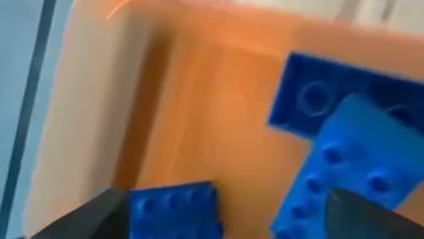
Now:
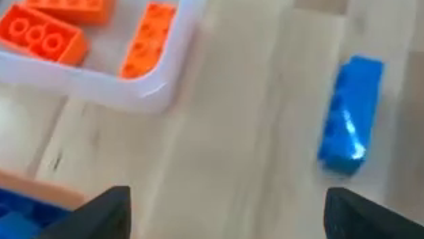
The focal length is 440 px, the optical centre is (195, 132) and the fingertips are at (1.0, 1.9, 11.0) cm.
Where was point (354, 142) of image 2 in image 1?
out of view
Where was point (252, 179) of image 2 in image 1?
out of view
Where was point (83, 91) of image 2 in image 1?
out of view
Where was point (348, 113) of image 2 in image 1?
out of view
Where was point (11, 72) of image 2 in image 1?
out of view
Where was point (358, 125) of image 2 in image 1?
out of view
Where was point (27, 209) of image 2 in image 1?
[363, 88]
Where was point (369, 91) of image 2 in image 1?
out of view
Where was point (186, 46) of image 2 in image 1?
out of view
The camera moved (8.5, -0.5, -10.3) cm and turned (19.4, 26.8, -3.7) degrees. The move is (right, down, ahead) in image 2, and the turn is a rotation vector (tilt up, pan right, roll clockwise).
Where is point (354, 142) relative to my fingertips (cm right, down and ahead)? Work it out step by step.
Match in image 1: out of view, so can't triangulate
Depth ≈ 24.8 cm
Right of the camera = (x - centre x) * depth / focal length = (354 - 195) * 24.8 / 440 = 9.0 cm
Down from the camera = (y - centre y) * depth / focal length = (142 - 132) * 24.8 / 440 = 0.6 cm
Offset = (right, down, depth) - fingertips = (9.0, 0.6, 24.8) - (1.0, 1.9, 11.0) = (8.0, -1.3, 13.8) cm
Between the fingers? no
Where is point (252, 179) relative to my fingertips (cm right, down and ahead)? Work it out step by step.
Match in image 1: out of view, so can't triangulate
Depth ≈ 28.3 cm
Right of the camera = (x - centre x) * depth / focal length = (252 - 195) * 28.3 / 440 = 3.7 cm
Down from the camera = (y - centre y) * depth / focal length = (179 - 132) * 28.3 / 440 = 3.0 cm
Offset = (right, down, depth) - fingertips = (3.7, 3.0, 28.3) - (1.0, 1.9, 11.0) = (2.7, 1.1, 17.3) cm
Between the fingers? no
